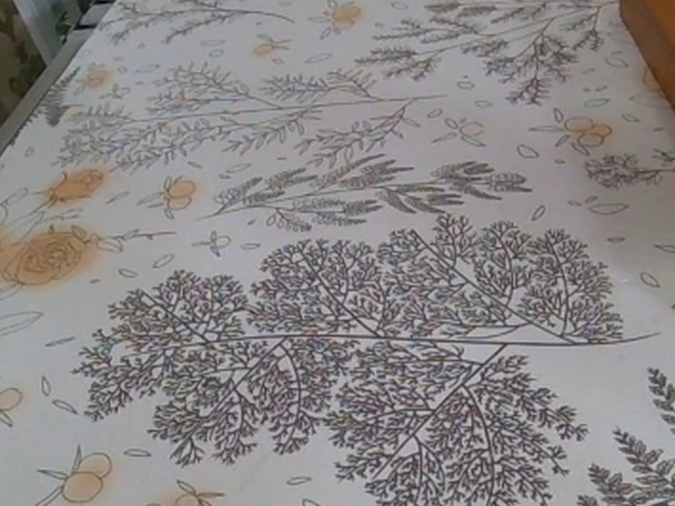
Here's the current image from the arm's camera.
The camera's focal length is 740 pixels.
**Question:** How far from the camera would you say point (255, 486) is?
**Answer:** about 7.1in

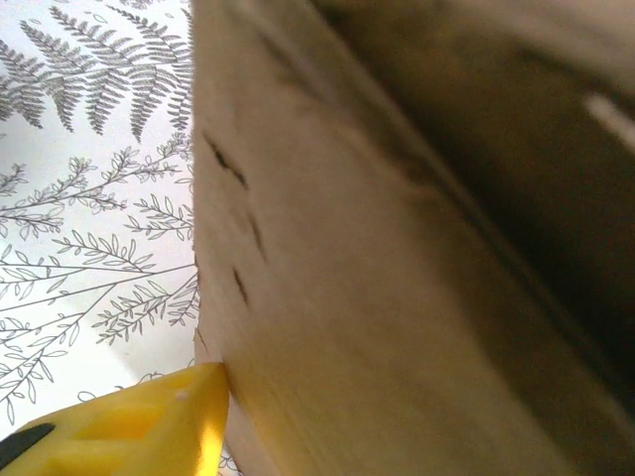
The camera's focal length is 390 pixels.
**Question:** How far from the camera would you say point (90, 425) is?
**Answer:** about 2.6in

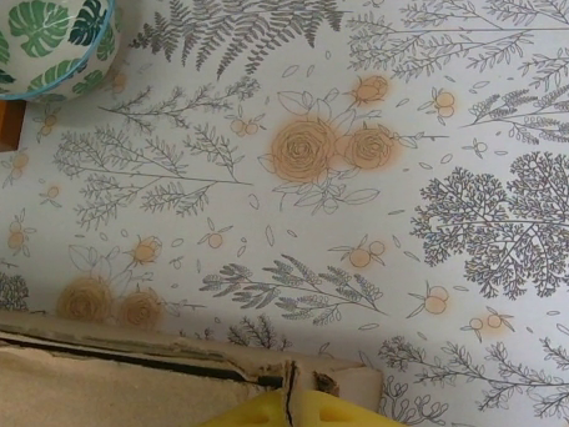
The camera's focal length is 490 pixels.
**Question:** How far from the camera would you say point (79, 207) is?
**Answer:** about 13.2in

